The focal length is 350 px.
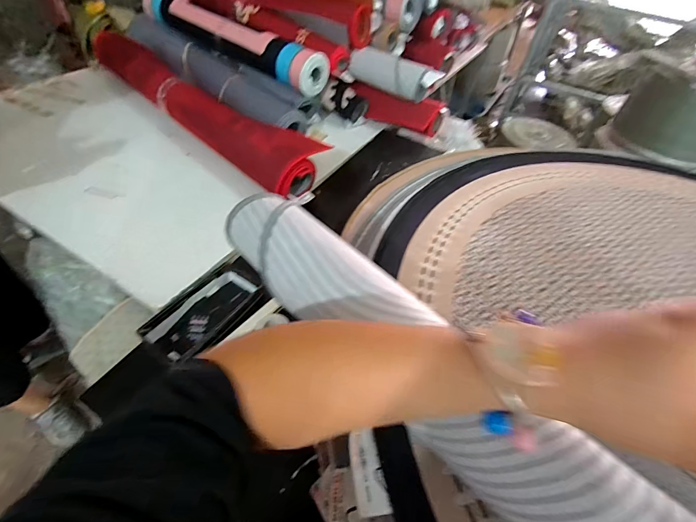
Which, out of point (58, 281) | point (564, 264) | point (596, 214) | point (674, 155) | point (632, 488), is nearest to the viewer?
point (632, 488)

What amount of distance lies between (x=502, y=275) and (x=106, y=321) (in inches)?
40.50

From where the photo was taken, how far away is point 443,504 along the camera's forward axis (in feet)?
0.995

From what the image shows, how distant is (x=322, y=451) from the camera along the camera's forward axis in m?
0.422

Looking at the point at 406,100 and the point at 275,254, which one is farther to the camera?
the point at 406,100

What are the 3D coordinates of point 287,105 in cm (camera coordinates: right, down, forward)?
(-21.0, -54.2, 123.9)

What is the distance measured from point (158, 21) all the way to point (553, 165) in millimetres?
1681

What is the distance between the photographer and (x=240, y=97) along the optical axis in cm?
126.5

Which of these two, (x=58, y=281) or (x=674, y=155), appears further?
(x=674, y=155)

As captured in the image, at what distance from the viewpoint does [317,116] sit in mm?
1264

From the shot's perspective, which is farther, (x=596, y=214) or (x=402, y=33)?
(x=402, y=33)

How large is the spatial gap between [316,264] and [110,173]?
34.75 inches

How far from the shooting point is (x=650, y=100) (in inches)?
55.81

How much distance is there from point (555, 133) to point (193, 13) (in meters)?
1.927

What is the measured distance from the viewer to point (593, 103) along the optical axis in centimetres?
215.5

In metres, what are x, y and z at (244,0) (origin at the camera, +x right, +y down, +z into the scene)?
(-0.394, -0.987, 1.344)

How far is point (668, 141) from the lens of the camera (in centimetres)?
142.1

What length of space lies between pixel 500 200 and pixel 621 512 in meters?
0.473

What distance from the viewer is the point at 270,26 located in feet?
4.254

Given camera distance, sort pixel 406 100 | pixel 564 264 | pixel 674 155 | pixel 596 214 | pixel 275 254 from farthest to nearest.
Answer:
pixel 674 155, pixel 406 100, pixel 596 214, pixel 564 264, pixel 275 254

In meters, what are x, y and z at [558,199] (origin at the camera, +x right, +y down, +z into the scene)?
(0.373, -0.108, 0.628)

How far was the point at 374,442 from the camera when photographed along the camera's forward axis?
1.082 ft

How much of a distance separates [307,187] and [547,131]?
5.764 feet
